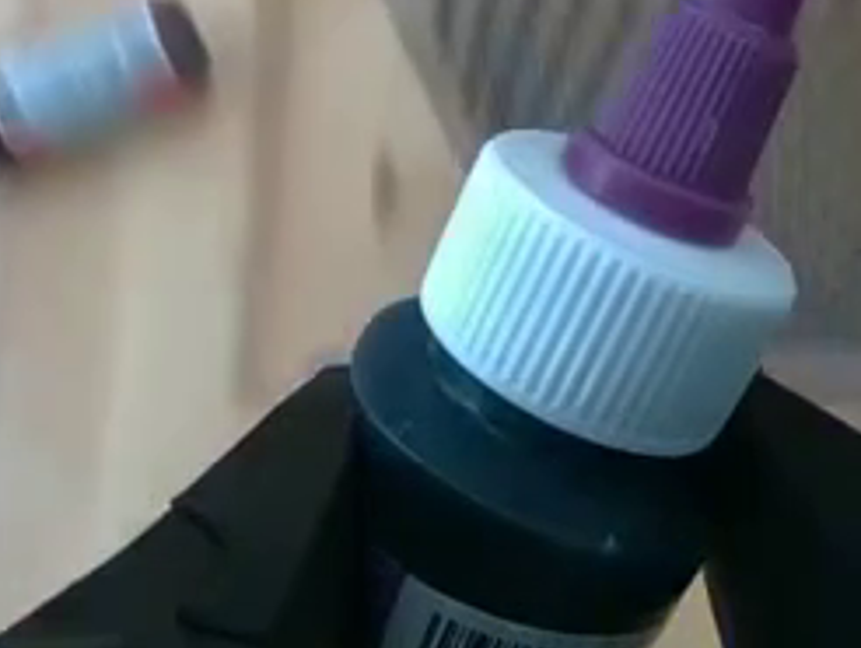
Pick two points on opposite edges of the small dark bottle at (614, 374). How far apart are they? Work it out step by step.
True size ≈ 2.6 cm
Edges: (404, 302), (728, 413)
Size in the image = √((728 − 404)² + (413 − 302)²) = 342 px
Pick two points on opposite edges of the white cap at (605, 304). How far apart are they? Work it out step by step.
True size ≈ 2.5 cm
Edges: (444, 226), (749, 375)
Size in the image = √((749 − 444)² + (375 − 226)²) = 339 px
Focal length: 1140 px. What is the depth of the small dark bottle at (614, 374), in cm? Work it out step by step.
Depth = focal length × true size ÷ size in the image = 1140 × 2.6 ÷ 342 = 8.7 cm
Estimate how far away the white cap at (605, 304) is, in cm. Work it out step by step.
Depth = focal length × true size ÷ size in the image = 1140 × 2.5 ÷ 339 = 8.4 cm
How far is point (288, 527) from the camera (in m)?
0.071
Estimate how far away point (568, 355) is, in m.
0.078
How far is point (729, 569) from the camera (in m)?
0.092
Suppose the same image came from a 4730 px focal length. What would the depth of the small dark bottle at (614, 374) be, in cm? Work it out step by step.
Depth = focal length × true size ÷ size in the image = 4730 × 2.6 ÷ 342 = 36.0 cm
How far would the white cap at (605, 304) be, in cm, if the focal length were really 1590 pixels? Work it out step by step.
Depth = focal length × true size ÷ size in the image = 1590 × 2.5 ÷ 339 = 11.7 cm
